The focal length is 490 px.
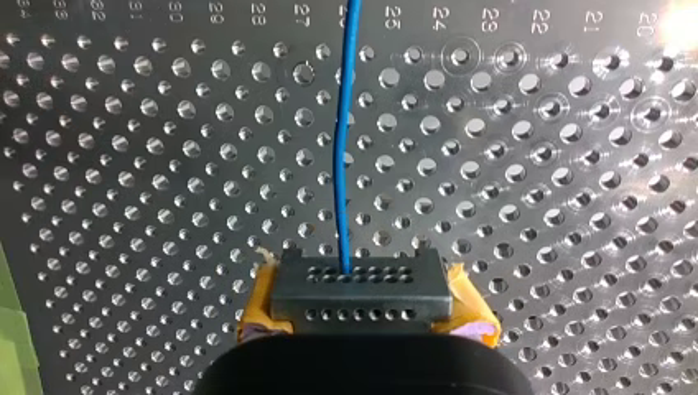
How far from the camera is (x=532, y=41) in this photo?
0.204 meters

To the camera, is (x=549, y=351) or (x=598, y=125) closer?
(x=598, y=125)

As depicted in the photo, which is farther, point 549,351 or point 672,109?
point 549,351

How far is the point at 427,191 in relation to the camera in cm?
23.9

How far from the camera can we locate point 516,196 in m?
0.232

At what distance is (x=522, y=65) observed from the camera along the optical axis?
209 mm

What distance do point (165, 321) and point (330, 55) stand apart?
0.635ft

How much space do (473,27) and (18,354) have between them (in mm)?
355

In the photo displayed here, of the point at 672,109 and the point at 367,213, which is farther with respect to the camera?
the point at 367,213

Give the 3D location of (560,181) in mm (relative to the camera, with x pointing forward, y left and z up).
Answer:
(225, -95, 13)

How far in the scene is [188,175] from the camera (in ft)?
0.854

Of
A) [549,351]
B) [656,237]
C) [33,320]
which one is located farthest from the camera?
[33,320]

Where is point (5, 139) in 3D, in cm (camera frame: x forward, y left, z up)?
(27.3, 19.0, 4.0)

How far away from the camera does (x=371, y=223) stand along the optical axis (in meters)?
0.251

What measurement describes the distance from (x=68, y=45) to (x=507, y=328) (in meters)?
0.263

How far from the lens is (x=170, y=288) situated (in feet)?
0.961

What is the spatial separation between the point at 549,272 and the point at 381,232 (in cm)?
8.4

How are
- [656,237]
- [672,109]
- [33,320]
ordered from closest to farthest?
[672,109]
[656,237]
[33,320]

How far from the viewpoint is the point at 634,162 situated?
0.707 ft

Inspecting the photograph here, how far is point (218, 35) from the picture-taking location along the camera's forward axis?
228mm

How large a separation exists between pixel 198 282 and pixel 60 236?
0.087m

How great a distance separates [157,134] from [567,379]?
251mm

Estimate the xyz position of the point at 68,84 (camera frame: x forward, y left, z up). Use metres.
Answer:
(0.252, 0.143, 0.064)
